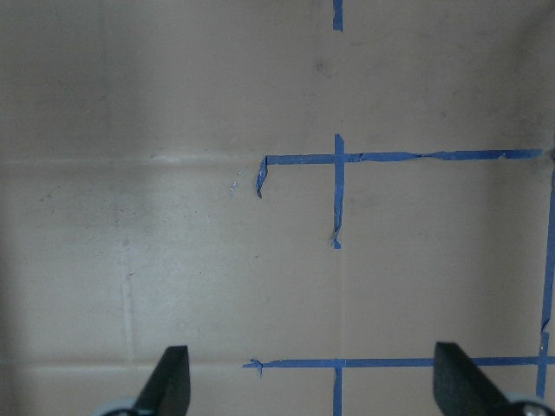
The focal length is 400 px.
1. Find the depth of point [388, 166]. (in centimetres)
44.6 cm.
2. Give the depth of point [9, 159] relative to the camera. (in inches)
17.9 in.
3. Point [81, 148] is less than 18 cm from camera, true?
No.
